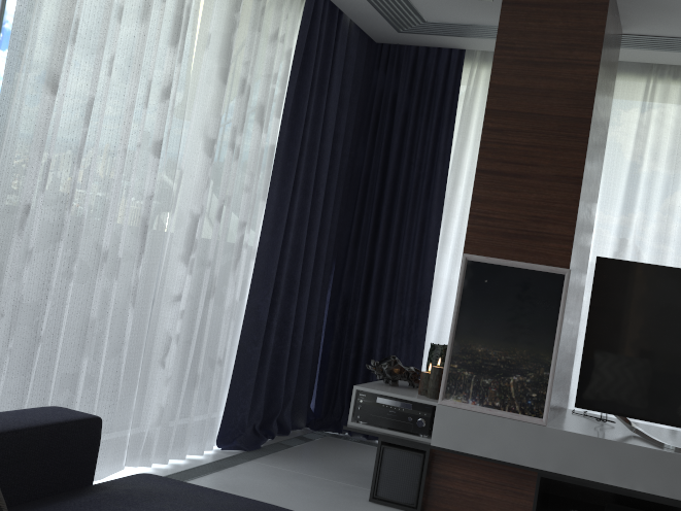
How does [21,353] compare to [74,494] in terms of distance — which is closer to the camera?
[74,494]

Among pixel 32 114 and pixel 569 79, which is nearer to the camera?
pixel 32 114

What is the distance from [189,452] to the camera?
15.1 feet

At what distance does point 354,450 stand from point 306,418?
18.9 inches

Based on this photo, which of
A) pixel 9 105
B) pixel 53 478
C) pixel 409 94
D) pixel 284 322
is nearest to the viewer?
pixel 53 478

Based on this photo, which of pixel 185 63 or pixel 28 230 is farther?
pixel 185 63

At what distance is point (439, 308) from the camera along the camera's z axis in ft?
19.1

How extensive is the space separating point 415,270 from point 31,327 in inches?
115

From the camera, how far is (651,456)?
12.6 feet

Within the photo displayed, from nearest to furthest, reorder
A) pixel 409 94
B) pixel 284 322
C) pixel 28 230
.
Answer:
pixel 28 230, pixel 284 322, pixel 409 94

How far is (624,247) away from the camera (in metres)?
5.39

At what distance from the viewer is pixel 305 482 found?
4446 mm

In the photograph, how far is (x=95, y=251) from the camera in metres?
3.59

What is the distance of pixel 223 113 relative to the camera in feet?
14.5

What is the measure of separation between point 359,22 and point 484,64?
0.90 metres

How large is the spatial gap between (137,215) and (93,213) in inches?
10.3

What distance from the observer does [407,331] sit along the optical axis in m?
5.76

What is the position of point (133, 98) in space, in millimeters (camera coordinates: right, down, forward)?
(-815, -620, 3608)

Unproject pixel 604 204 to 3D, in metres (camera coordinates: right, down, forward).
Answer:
(1.61, -0.31, 5.47)

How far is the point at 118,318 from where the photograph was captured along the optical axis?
383 centimetres

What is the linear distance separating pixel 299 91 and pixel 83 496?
3005 millimetres

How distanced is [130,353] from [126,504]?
1.49 meters

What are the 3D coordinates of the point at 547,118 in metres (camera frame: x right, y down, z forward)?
(0.95, -0.63, 4.13)
